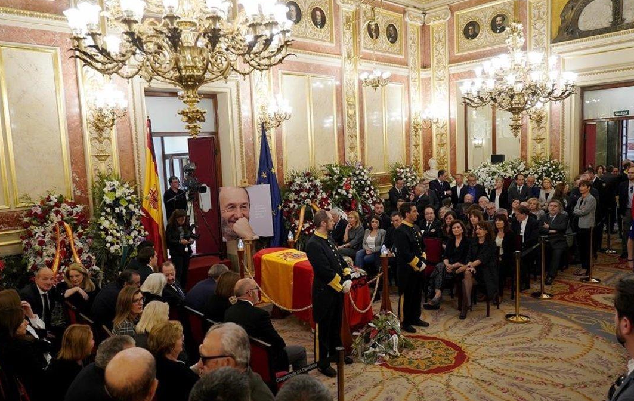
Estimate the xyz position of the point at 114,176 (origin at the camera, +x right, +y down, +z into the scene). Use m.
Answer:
(-3.24, -0.38, 7.55)

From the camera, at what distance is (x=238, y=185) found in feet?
29.9

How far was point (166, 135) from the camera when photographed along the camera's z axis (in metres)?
9.35

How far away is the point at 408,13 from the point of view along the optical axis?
40.9 ft

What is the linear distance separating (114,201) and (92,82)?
193 cm

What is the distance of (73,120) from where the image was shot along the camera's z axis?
727cm

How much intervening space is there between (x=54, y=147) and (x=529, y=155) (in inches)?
401

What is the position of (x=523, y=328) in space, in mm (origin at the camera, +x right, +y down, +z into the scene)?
(2707, 1680, 6343)

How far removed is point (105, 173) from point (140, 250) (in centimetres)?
271

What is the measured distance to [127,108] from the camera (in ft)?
25.6

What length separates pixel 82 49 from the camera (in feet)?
13.8

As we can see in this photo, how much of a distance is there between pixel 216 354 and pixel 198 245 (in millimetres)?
7210

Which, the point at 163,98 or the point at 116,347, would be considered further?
the point at 163,98

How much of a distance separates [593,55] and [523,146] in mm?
2412

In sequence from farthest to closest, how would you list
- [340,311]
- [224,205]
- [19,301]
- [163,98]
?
[163,98] → [224,205] → [340,311] → [19,301]

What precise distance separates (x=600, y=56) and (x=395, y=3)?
15.9 ft

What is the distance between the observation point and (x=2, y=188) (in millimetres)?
6608

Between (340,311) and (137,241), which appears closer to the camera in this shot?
(340,311)

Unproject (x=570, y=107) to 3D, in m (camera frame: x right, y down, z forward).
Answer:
(5.80, -2.14, 11.08)

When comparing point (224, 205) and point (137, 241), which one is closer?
point (137, 241)

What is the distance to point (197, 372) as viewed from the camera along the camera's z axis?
3.44 metres

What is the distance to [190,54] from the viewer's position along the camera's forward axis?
424 cm

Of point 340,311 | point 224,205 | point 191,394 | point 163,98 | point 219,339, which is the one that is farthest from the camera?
point 163,98
